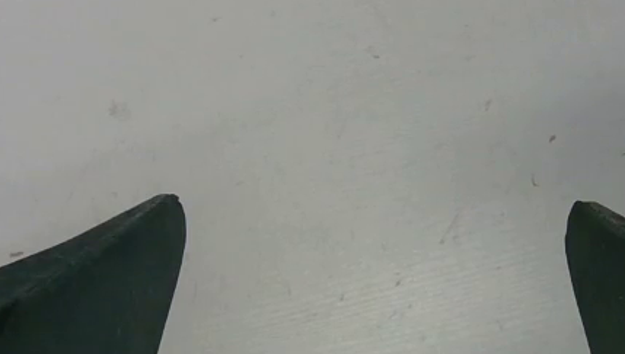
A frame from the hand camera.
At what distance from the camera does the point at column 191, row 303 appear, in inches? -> 17.1 in
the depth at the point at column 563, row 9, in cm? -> 38.8 cm
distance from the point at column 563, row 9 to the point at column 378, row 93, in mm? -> 133 mm
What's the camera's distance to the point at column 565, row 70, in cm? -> 37.8 cm
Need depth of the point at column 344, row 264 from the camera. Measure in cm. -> 40.2 cm
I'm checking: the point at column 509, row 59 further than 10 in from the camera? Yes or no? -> Yes
